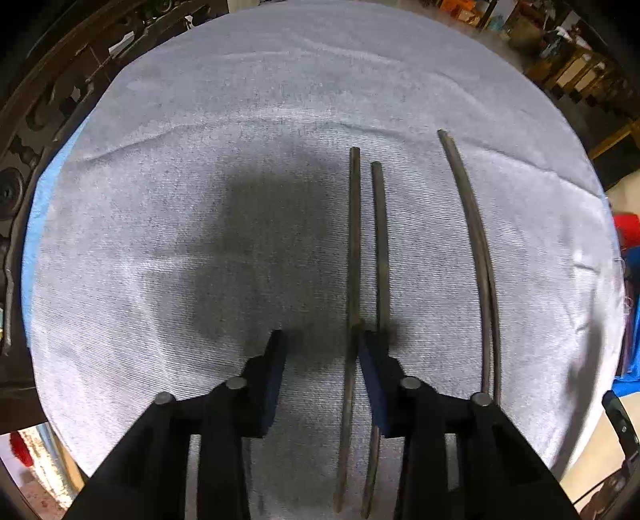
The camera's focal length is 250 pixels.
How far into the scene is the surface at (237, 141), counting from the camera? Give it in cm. 15.3
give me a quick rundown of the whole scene A black gripper reaches in from the bottom over a rounded surface covered with wrinkled grey cloth. Several long, thin dark strips lie roughly lengthwise on the cloth, and one on the right is curved. Dark carved furniture is at the left edge, with some clutter in the background on the right.
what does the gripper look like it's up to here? It seems to be handling or lining up long thin strips on a cloth-covered surface.
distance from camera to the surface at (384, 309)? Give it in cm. 13.9
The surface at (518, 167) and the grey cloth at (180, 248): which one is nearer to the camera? grey cloth at (180, 248)
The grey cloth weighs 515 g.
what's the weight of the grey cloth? The grey cloth weighs 515 g.
